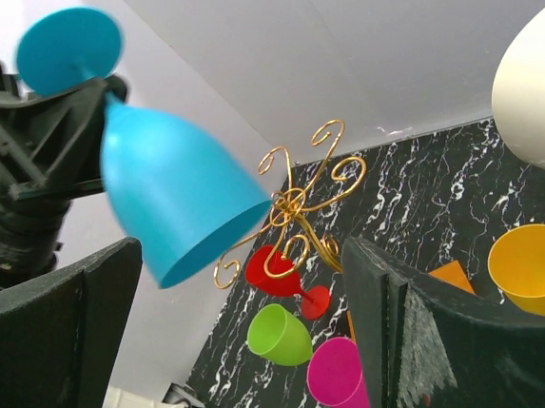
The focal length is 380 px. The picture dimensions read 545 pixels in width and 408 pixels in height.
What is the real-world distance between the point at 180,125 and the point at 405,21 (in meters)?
0.66

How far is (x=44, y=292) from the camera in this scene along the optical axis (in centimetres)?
8.4

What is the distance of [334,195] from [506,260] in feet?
1.83

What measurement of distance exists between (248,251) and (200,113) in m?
0.42

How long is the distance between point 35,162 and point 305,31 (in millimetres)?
711

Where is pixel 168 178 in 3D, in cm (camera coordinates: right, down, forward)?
(-5.5, -1.3, 19.5)

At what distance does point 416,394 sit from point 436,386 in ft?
0.04

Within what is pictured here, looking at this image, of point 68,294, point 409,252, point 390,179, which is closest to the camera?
point 68,294

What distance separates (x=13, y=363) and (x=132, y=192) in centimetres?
13.9

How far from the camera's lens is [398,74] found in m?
0.81

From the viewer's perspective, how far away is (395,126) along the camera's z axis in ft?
3.05

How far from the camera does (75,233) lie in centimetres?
82.3

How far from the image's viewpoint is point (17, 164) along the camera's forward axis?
258mm

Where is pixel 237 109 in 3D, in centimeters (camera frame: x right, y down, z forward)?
(-10.7, -28.4, 112.7)

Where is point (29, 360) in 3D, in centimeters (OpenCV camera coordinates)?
(-4.8, 3.1, 7.2)

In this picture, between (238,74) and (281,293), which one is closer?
(281,293)

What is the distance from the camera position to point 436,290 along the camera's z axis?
90 mm

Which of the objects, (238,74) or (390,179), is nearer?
(390,179)

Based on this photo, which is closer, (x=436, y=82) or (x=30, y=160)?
(x=30, y=160)

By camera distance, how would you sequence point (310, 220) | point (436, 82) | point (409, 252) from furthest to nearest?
point (310, 220)
point (436, 82)
point (409, 252)

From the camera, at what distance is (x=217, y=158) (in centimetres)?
21.1

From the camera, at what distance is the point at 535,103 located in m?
0.45

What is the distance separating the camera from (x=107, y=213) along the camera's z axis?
0.87m
